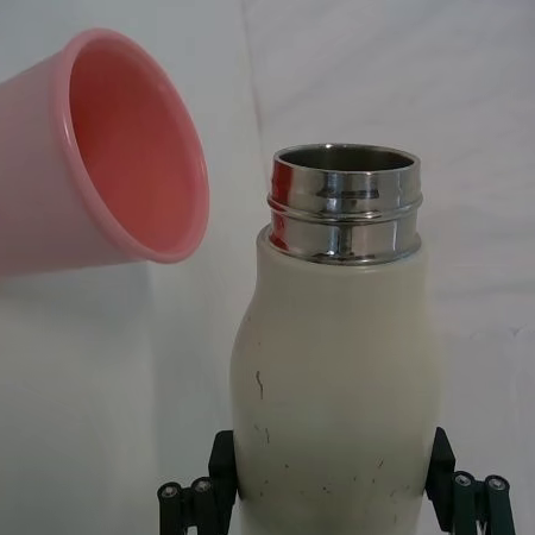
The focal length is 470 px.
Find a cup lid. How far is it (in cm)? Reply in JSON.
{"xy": [71, 156], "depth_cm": 11.0}
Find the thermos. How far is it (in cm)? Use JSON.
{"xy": [338, 370], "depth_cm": 12.1}
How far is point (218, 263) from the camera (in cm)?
35.0
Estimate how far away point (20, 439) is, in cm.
17.4
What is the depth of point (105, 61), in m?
0.138
